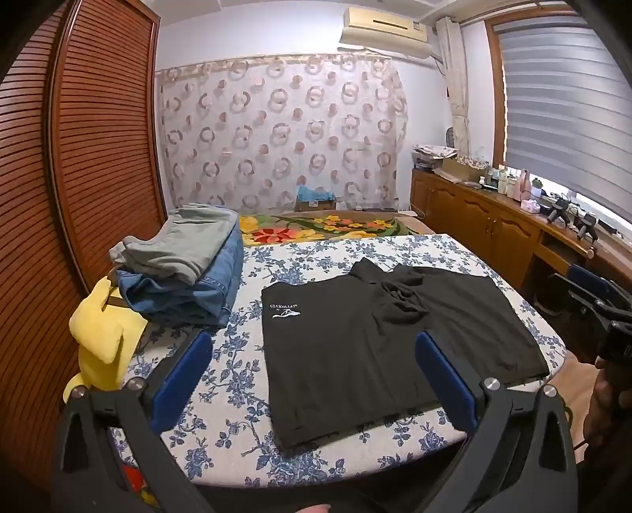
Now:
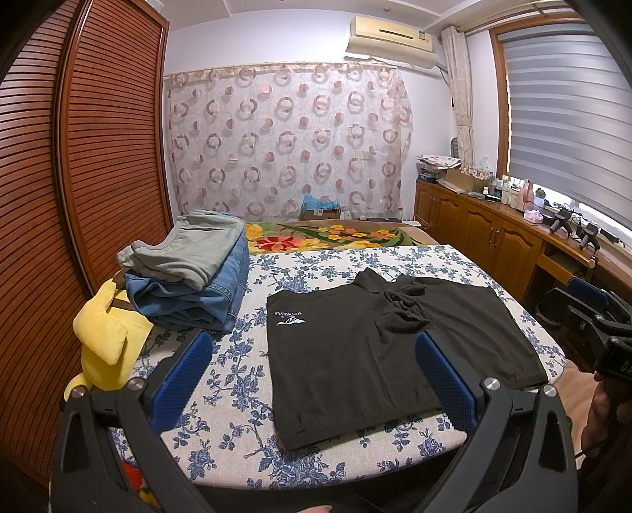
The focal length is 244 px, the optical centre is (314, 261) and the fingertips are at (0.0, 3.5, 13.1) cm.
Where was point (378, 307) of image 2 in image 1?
[375, 298]
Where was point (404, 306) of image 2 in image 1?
[402, 296]
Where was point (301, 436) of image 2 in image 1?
[298, 432]
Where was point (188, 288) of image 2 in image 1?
[181, 282]
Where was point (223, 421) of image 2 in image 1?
[219, 418]
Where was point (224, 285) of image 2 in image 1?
[218, 278]
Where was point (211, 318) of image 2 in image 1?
[205, 313]
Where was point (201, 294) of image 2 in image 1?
[194, 289]
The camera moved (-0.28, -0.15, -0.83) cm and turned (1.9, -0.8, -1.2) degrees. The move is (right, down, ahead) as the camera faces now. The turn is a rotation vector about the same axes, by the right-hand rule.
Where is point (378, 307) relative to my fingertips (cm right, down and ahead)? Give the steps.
In image 1: (375, 298)
Lens distortion: small
Corrected for the turn = (375, 298) rotated by (-1.9, 0.8, 1.2) degrees = (378, 308)
Parallax in y = 308 - 307 = 1 px, too small to triangulate
Depth by eye ≈ 36.7 cm
Right of the camera ≈ 9.9 cm
Down from the camera ≈ 7.1 cm
Offset = (right, down, depth) - fingertips = (9.9, 7.1, 36.7) - (0.0, 3.5, 13.1) = (9.9, 3.6, 23.6) cm
Between the fingers? no
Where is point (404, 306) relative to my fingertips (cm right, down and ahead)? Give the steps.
In image 1: (402, 296)
Lens distortion: small
Corrected for the turn = (402, 296) rotated by (-1.9, 0.8, 1.2) degrees = (406, 306)
Parallax in x = 406 - 404 = 2 px, too small to triangulate
Depth by eye ≈ 35.8 cm
Right of the camera ≈ 14.0 cm
Down from the camera ≈ 6.9 cm
Offset = (right, down, depth) - fingertips = (14.0, 6.9, 35.8) - (0.0, 3.5, 13.1) = (14.0, 3.4, 22.7) cm
Between the fingers? no
